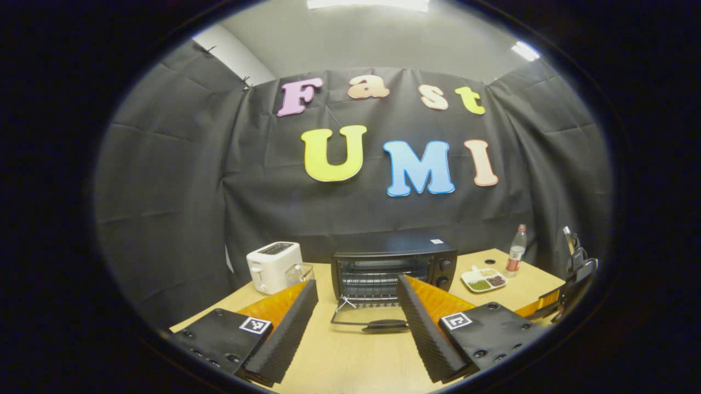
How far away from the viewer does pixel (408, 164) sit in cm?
Estimated at 87 centimeters.
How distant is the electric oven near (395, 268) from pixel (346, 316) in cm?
approx 31 centimeters
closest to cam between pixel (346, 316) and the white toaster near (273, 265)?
Pixel (346, 316) sits closer.
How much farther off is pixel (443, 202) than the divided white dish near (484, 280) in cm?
Pixel (443, 202) is 40 centimeters farther back.
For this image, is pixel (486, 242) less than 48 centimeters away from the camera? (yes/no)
no
